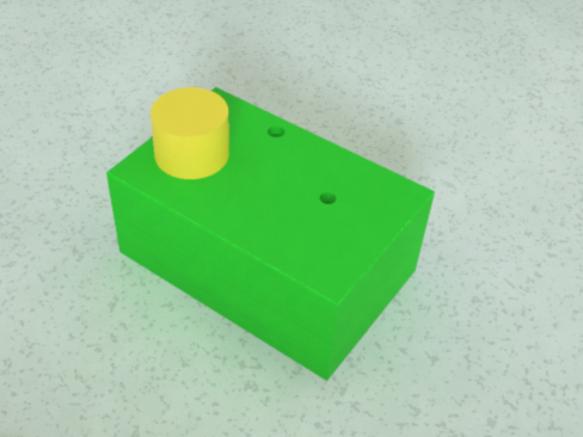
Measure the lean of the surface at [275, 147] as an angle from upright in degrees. 90
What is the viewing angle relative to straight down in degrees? 44
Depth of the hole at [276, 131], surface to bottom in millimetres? 5
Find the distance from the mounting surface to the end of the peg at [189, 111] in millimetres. 27
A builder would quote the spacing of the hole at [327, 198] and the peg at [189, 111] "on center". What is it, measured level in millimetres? 74
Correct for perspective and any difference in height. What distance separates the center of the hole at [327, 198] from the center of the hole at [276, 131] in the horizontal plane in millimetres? 55
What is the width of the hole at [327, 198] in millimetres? 8
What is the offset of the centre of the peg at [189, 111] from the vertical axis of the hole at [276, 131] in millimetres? 47
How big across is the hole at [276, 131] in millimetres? 9
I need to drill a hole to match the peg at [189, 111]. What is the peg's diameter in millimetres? 38
